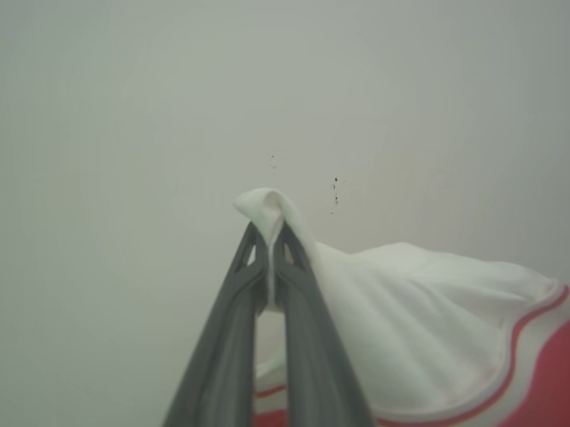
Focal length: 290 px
> What is the depth value of the plain pale wall at pixel <84, 119>?
Looks like 419 mm.
> How far is the surface at <379, 61> from me, looking through this camera?
Around 497 mm.
> Estimate the camera's range to the surface at <12, 63>.
Close to 398 mm.
> How far from the camera would you say the surface at <284, 99> is?
The camera is 472 mm from the surface at <284, 99>.
> Which of the two, the surface at <512, 22> or the surface at <52, 41>, is further from the camera?
My answer is the surface at <512, 22>.
